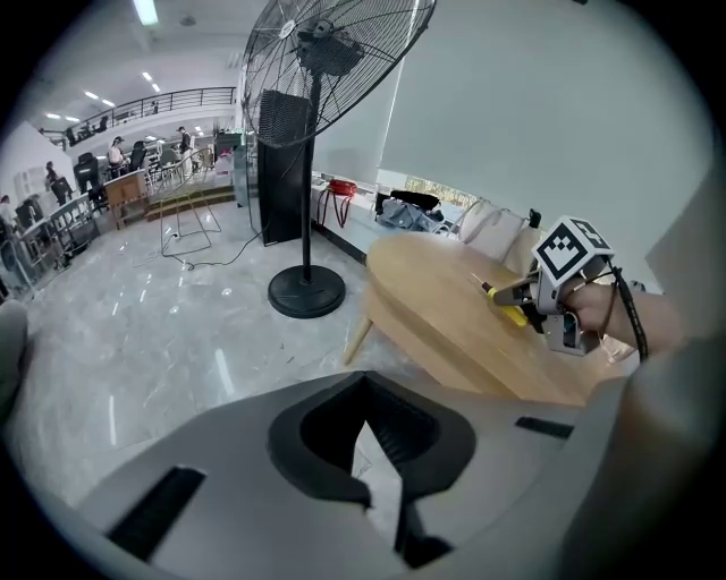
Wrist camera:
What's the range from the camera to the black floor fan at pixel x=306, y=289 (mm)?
~843 millimeters.
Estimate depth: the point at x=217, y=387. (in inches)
~17.0 inches.
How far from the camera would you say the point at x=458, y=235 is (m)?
~0.704 meters.
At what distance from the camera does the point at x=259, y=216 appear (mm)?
~1074 millimeters.
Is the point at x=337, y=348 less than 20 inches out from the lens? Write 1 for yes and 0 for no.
0
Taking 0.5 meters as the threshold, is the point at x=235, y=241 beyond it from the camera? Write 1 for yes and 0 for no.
1
